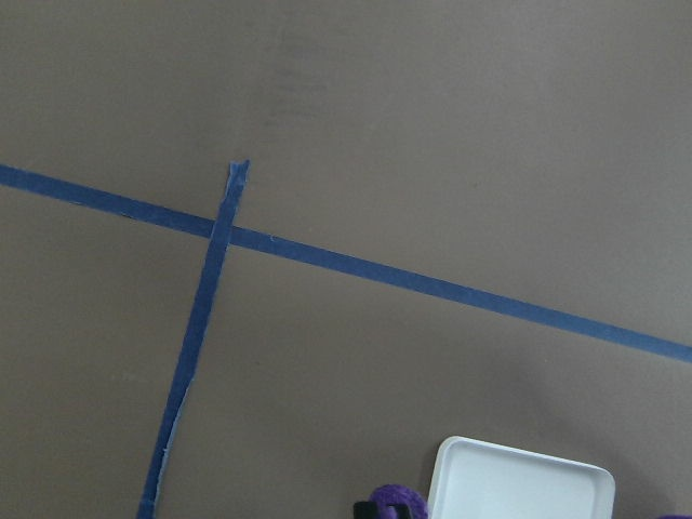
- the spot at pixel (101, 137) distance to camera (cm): 26
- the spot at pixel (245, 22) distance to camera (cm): 28
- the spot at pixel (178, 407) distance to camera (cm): 25
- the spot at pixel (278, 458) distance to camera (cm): 26
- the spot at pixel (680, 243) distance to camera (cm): 32
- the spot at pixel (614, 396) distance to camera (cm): 30
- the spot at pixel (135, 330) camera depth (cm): 25
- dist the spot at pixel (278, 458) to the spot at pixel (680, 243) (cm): 28
